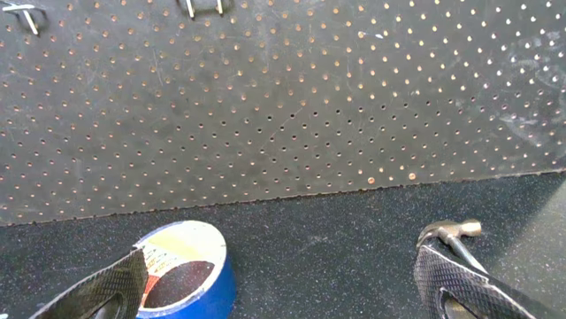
Would the left-right distance between the blue tape roll at (209, 304) and the small hammer at (445, 229) start shrinking if the blue tape roll at (209, 304) rolled toward the left of the picture?
Answer:
no
If the blue tape roll at (209, 304) and the small hammer at (445, 229) were packed into a tray keeping their left-to-right order from the photo, which end would the small hammer at (445, 229) go in, right or left?
Answer:
right
